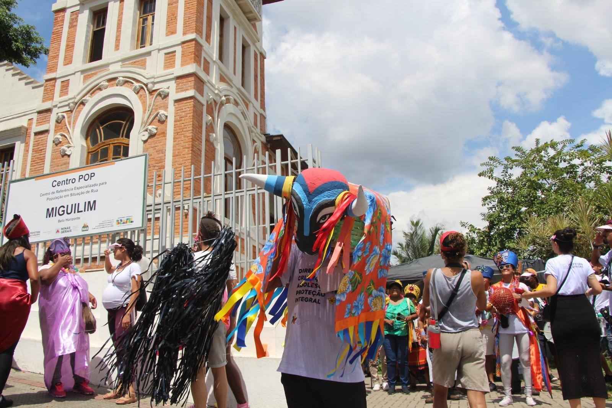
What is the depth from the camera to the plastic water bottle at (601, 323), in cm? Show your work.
Edges: (600, 313), (604, 336)
Actual span across the line of sight: about 30.1 cm
Apparent span = sqrt((604 - 600)^2 + (336 - 313)^2) = 23 px
Focal length: about 450 px
Distance = focal length * actual span / apparent span = 450 * 30.1 / 23 = 588.9 cm
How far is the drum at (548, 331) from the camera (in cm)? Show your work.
Edges: (546, 321), (549, 342)
Actual span across the line of sight: about 34.3 cm
Apparent span = sqrt((549 - 546)^2 + (342 - 321)^2) = 21 px
Distance = focal length * actual span / apparent span = 450 * 34.3 / 21 = 735.0 cm
